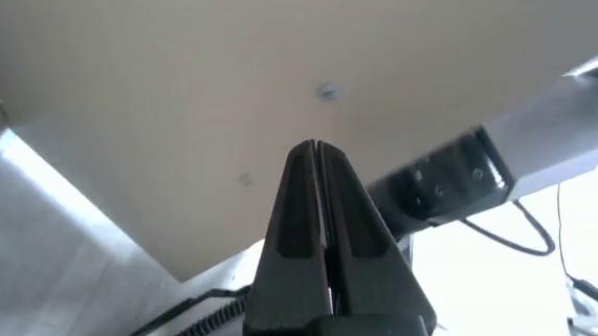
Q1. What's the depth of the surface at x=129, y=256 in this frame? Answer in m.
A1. 0.69

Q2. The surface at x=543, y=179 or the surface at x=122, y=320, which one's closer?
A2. surface at x=543, y=179

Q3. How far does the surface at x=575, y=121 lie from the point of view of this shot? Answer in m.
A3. 0.29

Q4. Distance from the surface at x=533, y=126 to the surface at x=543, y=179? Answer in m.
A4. 0.05

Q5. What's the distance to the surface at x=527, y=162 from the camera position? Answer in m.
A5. 0.29

